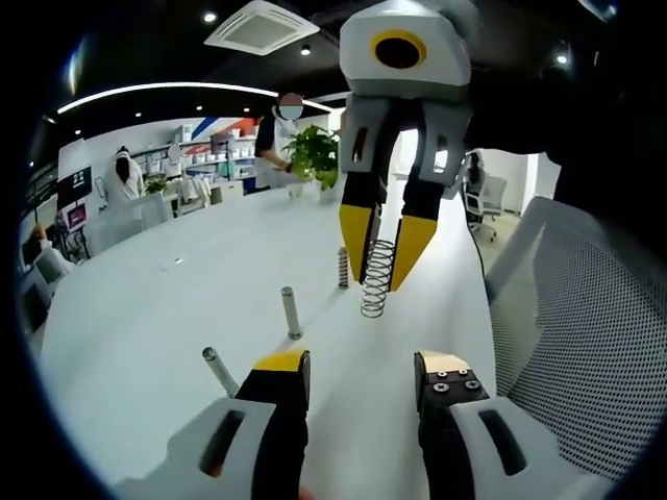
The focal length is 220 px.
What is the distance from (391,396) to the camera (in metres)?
0.154

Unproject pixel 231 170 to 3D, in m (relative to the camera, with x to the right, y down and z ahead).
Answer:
(-1.906, -1.375, 2.940)

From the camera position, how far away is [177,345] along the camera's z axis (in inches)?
7.05

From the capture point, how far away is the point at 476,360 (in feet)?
0.588

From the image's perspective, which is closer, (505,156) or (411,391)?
(411,391)

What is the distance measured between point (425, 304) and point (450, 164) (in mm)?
203

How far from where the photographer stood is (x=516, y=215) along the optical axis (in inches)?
150.04

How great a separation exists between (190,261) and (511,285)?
1.941ft

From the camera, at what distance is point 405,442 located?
114 mm

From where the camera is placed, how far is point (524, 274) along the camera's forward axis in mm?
233

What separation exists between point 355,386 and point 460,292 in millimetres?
212

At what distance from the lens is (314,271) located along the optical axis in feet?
1.160

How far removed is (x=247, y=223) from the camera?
2.057ft

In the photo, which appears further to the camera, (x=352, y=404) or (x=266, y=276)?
(x=266, y=276)

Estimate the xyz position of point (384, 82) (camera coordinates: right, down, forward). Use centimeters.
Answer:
(2.0, -10.7, 10.3)

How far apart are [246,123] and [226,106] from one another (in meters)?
0.651

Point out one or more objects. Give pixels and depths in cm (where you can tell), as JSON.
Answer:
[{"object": "pin", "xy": [290, 310], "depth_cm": 20.6}, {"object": "spring", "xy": [375, 297]}]

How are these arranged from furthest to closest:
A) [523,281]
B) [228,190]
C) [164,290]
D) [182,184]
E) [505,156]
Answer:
[505,156] > [228,190] > [182,184] > [164,290] > [523,281]
